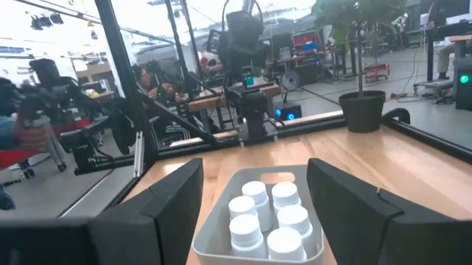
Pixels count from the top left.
How far would the fingers have to move in a straight line to touch the bottle at pixel x=258, y=193?

~256 mm.

